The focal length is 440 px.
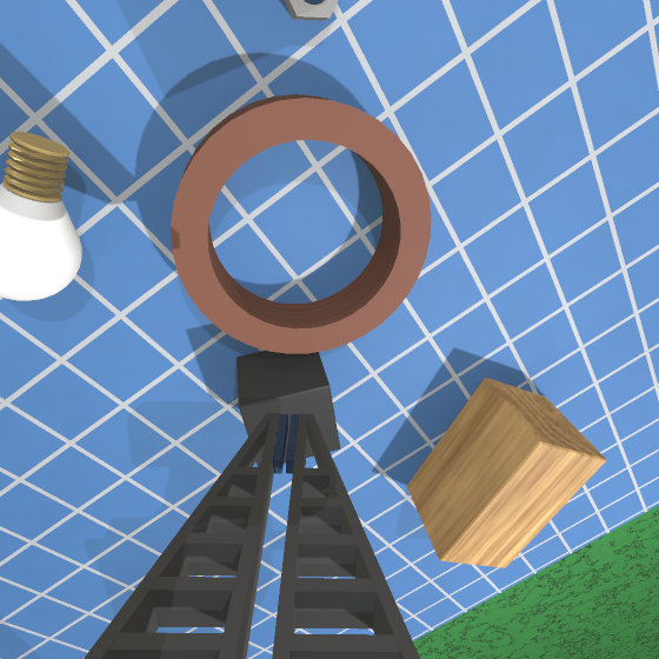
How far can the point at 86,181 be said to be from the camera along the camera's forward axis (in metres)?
0.169

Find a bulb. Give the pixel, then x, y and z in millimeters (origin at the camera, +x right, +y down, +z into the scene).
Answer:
(35, 221), at (-96, -35, 145)

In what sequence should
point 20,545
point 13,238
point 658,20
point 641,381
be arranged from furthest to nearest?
point 641,381
point 20,545
point 658,20
point 13,238

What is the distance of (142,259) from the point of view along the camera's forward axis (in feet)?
0.615

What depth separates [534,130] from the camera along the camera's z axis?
0.194 m

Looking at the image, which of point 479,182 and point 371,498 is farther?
point 371,498

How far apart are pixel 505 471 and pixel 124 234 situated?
0.213 metres

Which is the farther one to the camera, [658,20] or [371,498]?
[371,498]

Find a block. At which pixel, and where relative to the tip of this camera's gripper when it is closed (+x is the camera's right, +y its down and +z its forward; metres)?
(499,476), offset (0.100, 0.050, 0.101)

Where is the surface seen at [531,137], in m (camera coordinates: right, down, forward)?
(0.089, -0.085, 0.195)

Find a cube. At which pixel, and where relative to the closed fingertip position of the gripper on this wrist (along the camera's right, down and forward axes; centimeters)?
(286,392), offset (-0.7, 0.0, 6.1)

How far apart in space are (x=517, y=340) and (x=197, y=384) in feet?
0.582

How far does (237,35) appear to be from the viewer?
0.510ft

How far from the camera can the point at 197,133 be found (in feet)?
0.552

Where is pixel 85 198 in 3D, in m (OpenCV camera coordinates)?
(-0.094, -0.051, 0.171)

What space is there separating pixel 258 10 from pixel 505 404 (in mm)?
212

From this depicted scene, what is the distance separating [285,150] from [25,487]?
0.718ft

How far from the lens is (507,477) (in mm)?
227

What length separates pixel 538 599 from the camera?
188.8 cm

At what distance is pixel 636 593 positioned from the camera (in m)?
2.062
